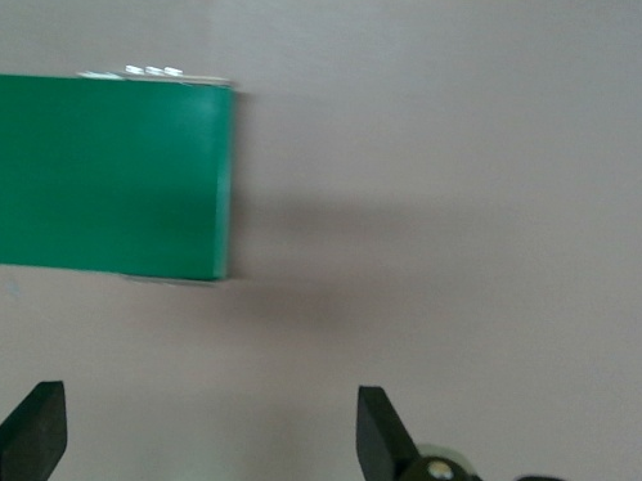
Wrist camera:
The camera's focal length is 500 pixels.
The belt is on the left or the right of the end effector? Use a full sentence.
With the gripper as reference, the belt sits to the left.
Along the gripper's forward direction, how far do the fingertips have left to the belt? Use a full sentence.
The approach depth from the fingertips to the belt is about 225 mm.
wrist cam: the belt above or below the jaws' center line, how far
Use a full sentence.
In the gripper's own frame, the belt's up/down displacement from the approach line is 69 mm up.
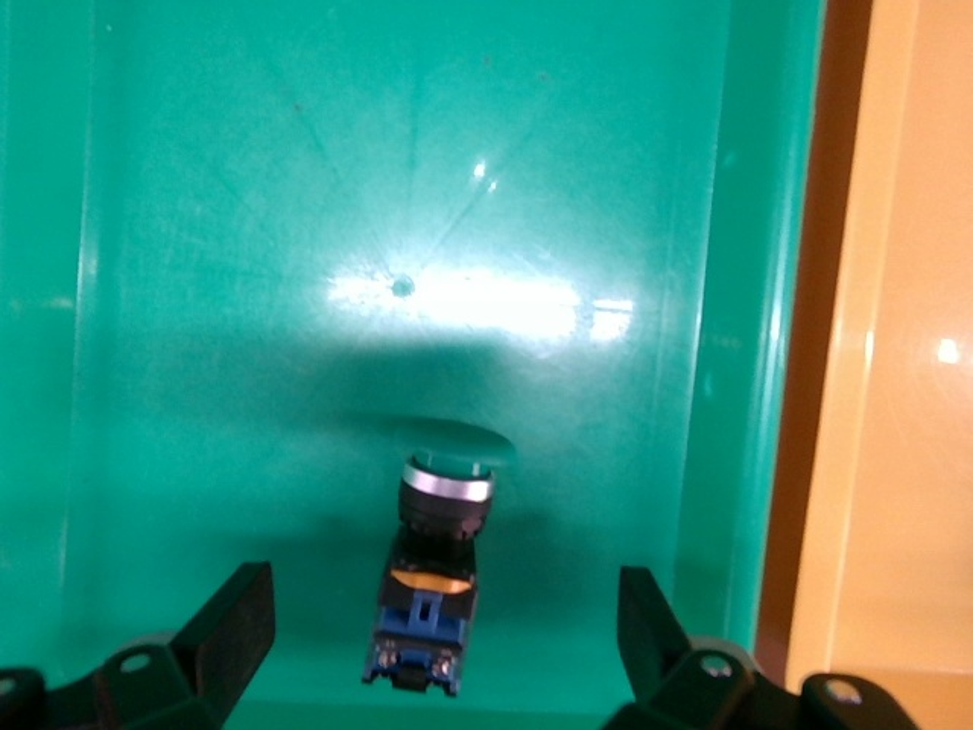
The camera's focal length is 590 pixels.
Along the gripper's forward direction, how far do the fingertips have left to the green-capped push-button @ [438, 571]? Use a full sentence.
The approach depth from the fingertips to the green-capped push-button @ [438, 571] is about 12 mm.
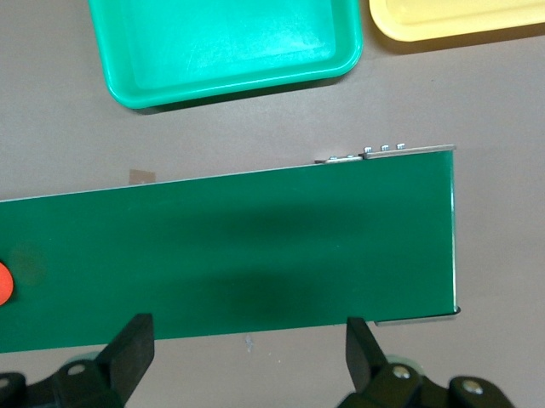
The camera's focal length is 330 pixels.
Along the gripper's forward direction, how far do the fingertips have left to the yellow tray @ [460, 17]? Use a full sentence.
The approach depth from the fingertips to the yellow tray @ [460, 17] is about 176 mm.
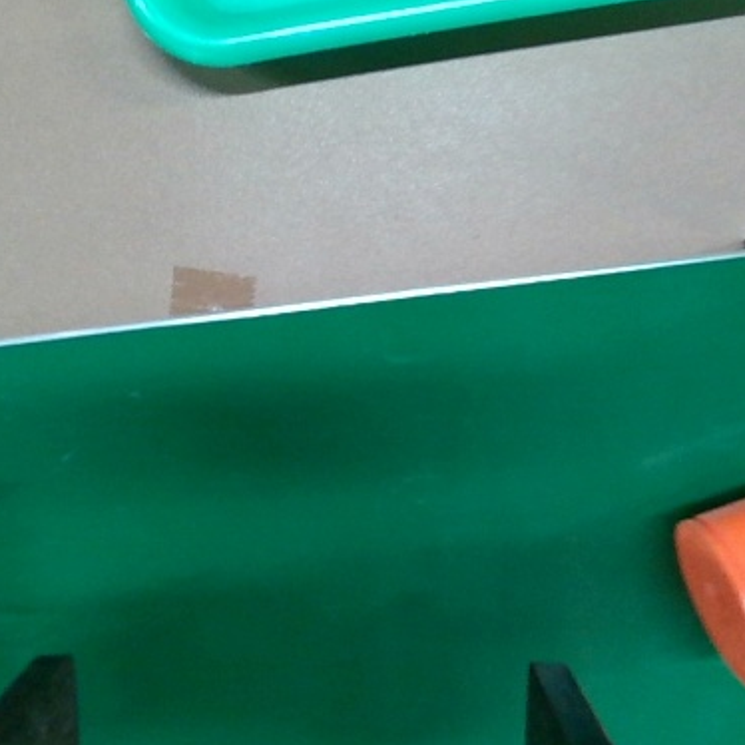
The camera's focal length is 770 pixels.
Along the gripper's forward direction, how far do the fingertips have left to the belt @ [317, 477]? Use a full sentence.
The approach depth from the fingertips to the belt is about 51 mm.
